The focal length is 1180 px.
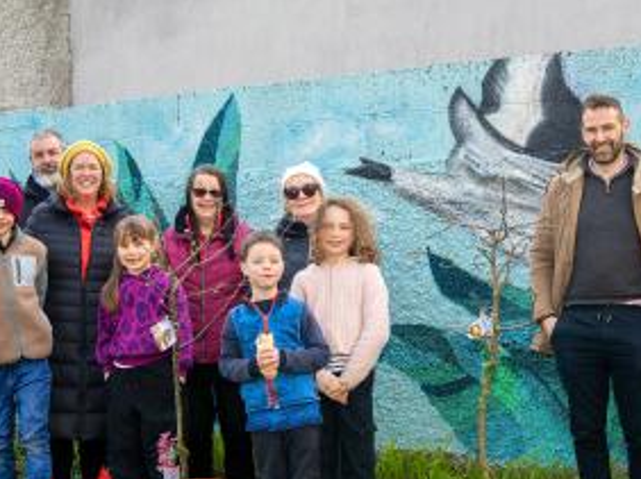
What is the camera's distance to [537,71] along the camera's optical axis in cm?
592

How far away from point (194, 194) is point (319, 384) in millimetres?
1380

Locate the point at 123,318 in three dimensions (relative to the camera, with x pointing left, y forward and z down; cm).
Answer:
(89, 552, 37)

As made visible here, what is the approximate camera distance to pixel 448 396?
6.16 meters

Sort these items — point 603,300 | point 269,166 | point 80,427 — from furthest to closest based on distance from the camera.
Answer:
point 269,166
point 80,427
point 603,300

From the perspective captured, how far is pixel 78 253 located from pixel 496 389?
2191 mm

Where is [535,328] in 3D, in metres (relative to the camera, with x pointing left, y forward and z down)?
(-1.07, 5.81, 0.44)

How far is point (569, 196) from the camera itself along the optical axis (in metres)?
4.94

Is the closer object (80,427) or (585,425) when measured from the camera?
(585,425)

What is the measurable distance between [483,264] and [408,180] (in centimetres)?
65

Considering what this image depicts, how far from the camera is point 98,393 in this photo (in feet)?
19.4

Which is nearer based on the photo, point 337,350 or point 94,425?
point 337,350

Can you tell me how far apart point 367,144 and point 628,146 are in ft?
6.35

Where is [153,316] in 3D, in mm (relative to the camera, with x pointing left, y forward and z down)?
(753, 5472, 354)

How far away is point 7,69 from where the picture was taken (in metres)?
9.89

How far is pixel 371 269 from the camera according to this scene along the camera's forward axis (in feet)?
16.4

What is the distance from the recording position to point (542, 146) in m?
5.89

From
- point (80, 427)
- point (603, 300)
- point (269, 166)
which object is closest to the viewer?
point (603, 300)

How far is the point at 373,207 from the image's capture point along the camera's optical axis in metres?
6.47

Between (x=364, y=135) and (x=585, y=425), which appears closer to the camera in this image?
(x=585, y=425)

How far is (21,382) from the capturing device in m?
5.90

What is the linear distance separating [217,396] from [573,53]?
2.44 metres

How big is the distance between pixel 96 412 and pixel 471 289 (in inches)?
77.7
